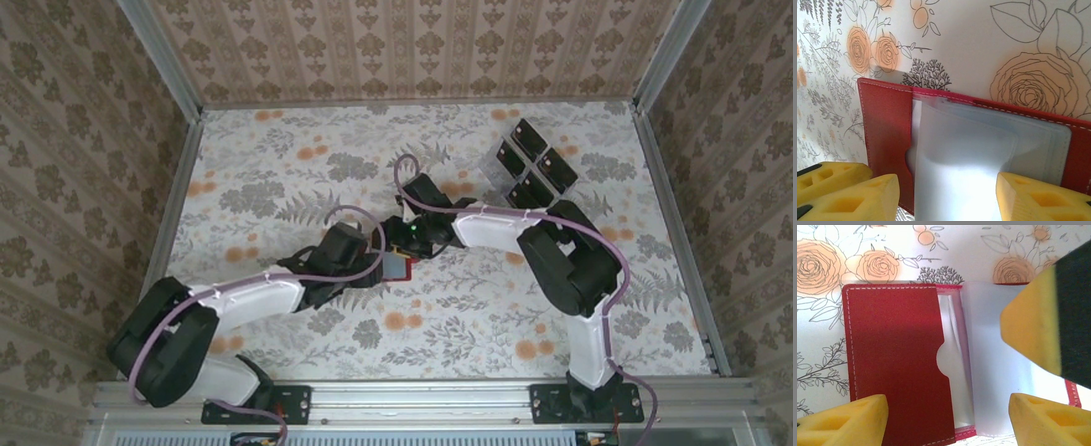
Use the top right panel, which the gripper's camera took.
Q1. What is the depth value of the surface at (1046, 64)?
a) 4.0 cm
b) 2.1 cm
c) 7.7 cm
A1. c) 7.7 cm

Q2. Compare the surface at (1087, 73) with the surface at (974, 11): which one is closer to the camera?
a) the surface at (1087, 73)
b) the surface at (974, 11)
A2. a) the surface at (1087, 73)

Q3. Seen from the camera, which is farther off, the surface at (1038, 57) or the surface at (883, 20)?
a) the surface at (883, 20)
b) the surface at (1038, 57)
A3. a) the surface at (883, 20)

Q4. Give me the direct distance from the surface at (1046, 64) to the surface at (974, 11).
a) 4.2 cm
b) 11.4 cm
c) 6.9 cm
A4. a) 4.2 cm

Q5. Straight-line distance, the surface at (919, 112) to the surface at (1038, 57)?
a) 1.7 cm
b) 7.3 cm
c) 0.8 cm
d) 3.5 cm
A5. b) 7.3 cm

